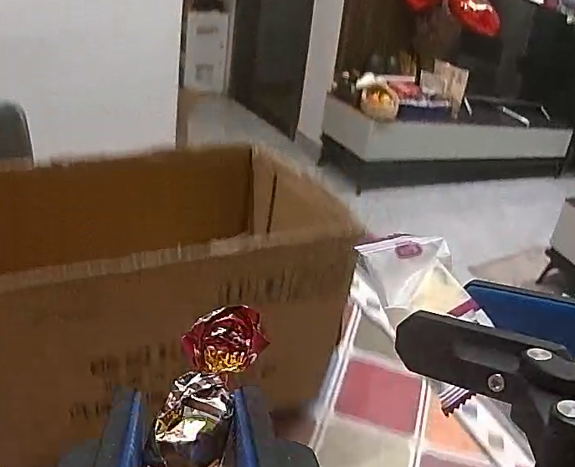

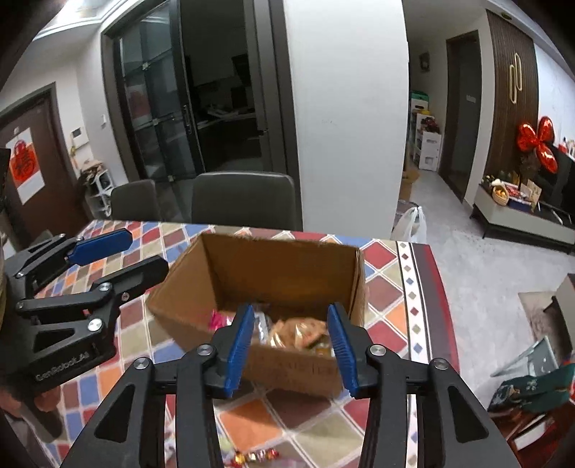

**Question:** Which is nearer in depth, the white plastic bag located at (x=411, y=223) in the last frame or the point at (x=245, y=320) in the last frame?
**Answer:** point at (x=245, y=320) in the last frame

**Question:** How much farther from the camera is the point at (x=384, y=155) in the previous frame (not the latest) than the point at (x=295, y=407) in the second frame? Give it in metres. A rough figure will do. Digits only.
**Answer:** 2.2

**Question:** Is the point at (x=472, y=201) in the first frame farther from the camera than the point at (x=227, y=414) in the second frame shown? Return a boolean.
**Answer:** true

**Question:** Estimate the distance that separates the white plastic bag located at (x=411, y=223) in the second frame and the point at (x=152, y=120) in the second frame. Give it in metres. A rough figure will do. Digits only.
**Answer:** 2.0

